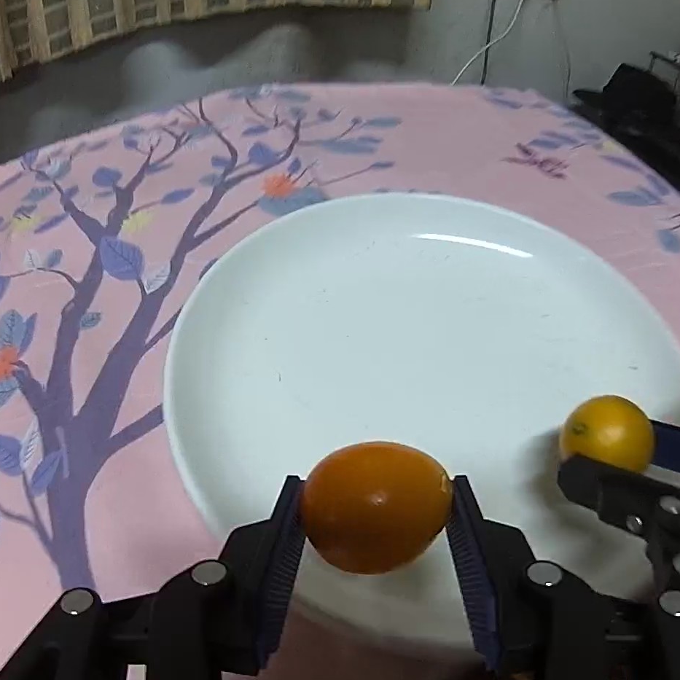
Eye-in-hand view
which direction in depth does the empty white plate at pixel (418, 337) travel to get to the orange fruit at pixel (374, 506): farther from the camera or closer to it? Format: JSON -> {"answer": "closer"}
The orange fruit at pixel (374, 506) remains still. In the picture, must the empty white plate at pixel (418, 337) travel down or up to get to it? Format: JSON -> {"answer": "down"}
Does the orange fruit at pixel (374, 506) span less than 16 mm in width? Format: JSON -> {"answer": false}
